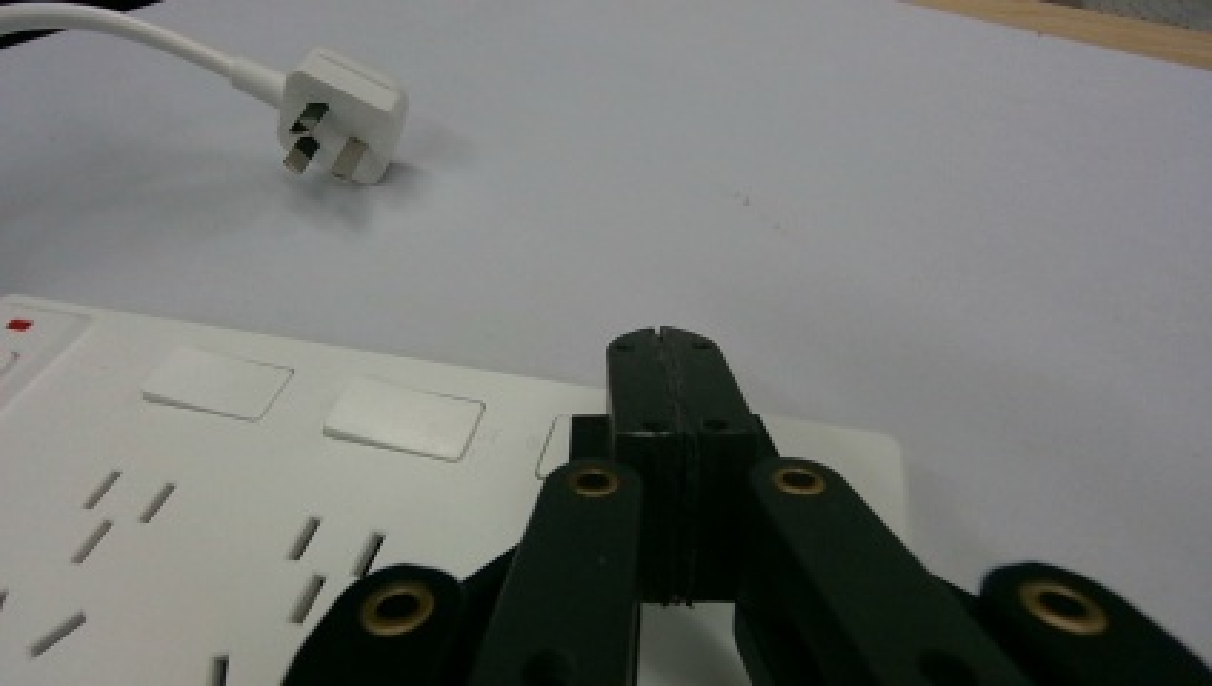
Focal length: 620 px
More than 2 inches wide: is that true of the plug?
No
